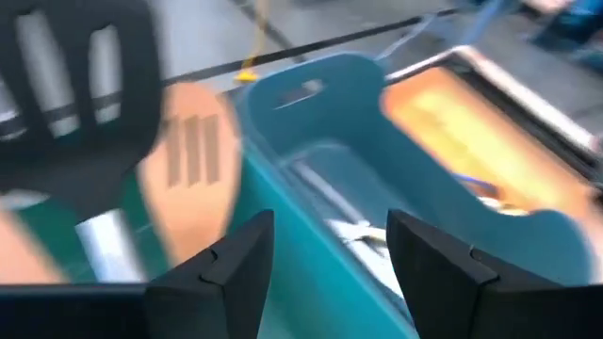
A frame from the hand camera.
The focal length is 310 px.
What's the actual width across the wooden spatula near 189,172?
0.058 m.
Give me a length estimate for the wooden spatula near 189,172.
0.101 m.
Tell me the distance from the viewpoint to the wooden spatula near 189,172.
0.188 m.
